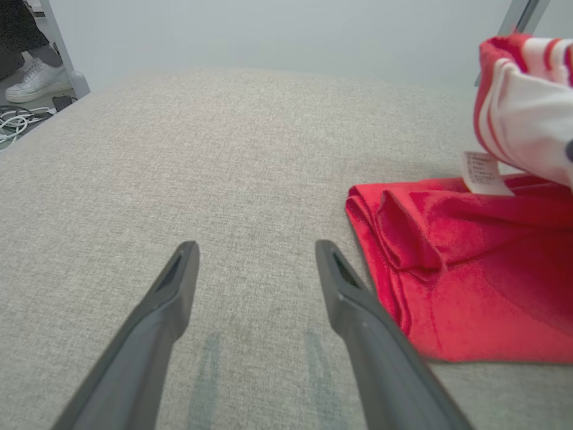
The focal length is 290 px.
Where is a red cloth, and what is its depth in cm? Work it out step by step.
Location: (494, 290)
Edges: (493, 359), (500, 196)
Size in the image = √((500 - 493)² + (359 - 196)²) = 163 px
Actual size ≈ 7.8 cm
Distance from the camera = focal length × actual size / size in the image = 290 × 7.8 / 163 = 13.9 cm
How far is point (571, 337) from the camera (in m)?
0.13
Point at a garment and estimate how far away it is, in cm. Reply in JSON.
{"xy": [6, 15], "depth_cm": 103.7}
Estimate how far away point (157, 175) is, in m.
0.22
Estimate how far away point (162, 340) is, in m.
0.07
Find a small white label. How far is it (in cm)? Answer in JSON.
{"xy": [476, 171], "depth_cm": 15.7}
